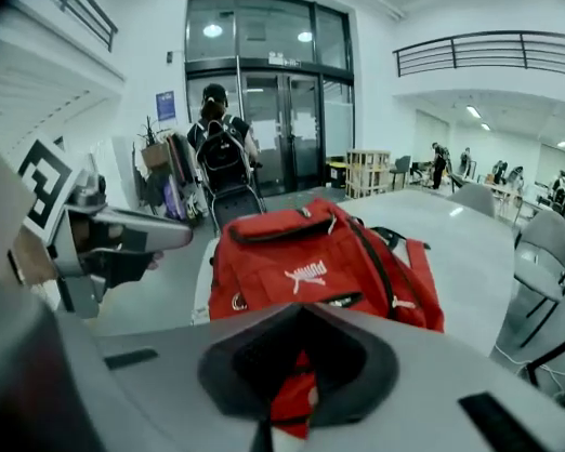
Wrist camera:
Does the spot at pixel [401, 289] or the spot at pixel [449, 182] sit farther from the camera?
spot at pixel [449, 182]
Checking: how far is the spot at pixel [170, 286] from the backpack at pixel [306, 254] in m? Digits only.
1.72
